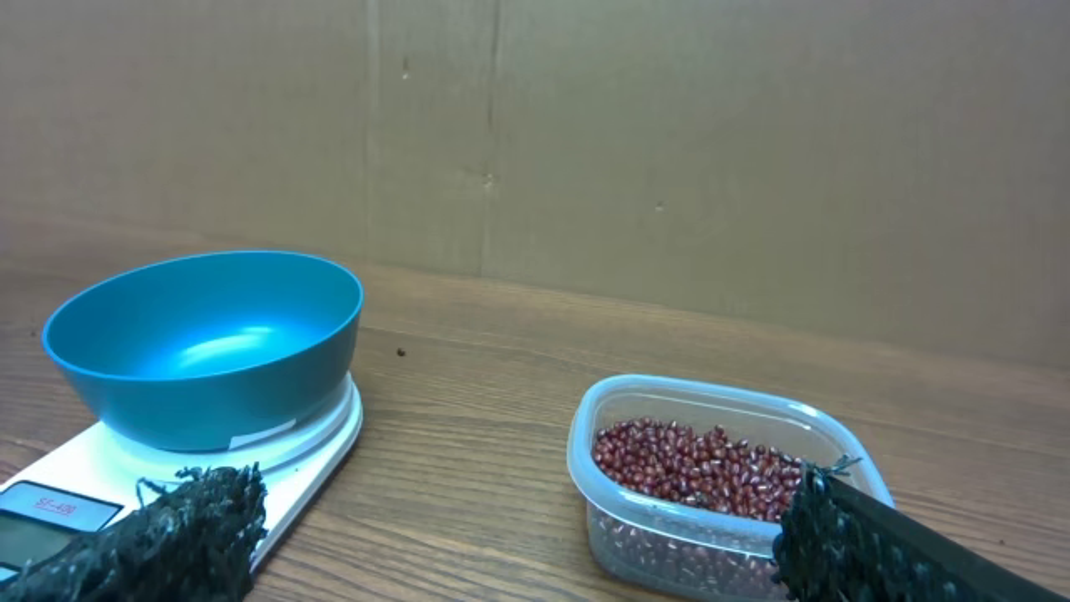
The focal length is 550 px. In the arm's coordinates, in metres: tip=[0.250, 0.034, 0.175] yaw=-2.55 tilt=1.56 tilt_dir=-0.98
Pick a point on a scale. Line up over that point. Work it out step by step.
Scale: pixel (69, 495)
Where the gripper would land: below the picture
Gap right in the picture ≈ -0.232 m
Gap up in the picture ≈ 0.142 m
Picture right, in the arm's axes = (cos(yaw), sin(yaw)) = (cos(-2.55), sin(-2.55)) = (-0.830, -0.558)
Picture up, in the arm's axes = (-sin(yaw), cos(yaw)) = (0.558, -0.830)
Move = gap right × picture right + gap up × picture up = -0.232 × (-0.830, -0.558) + 0.142 × (0.558, -0.830) = (0.272, 0.012) m
New position = tip + move = (0.250, 0.034) + (0.272, 0.012) = (0.522, 0.046) m
Distance to move = √(0.272² + 0.012²) = 0.272 m
Lined up already (within 0.02 m)? 0.272 ≥ 0.02, so no
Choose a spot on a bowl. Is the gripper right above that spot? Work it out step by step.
Bowl: pixel (198, 348)
Where the gripper would land: below the picture
Gap right in the picture ≈ -0.220 m
Gap up in the picture ≈ 0.252 m
Picture right, in the arm's axes = (cos(yaw), sin(yaw)) = (cos(-2.55), sin(-2.55)) = (-0.830, -0.558)
Picture up, in the arm's axes = (-sin(yaw), cos(yaw)) = (0.558, -0.830)
Move = gap right × picture right + gap up × picture up = -0.220 × (-0.830, -0.558) + 0.252 × (0.558, -0.830) = (0.323, -0.086) m
New position = tip + move = (0.250, 0.034) + (0.323, -0.086) = (0.573, -0.052) m
Distance to move = √(0.323² + (-0.086)²) = 0.334 m
Lined up (within 0.02 m)? 0.334 ≥ 0.02, so no
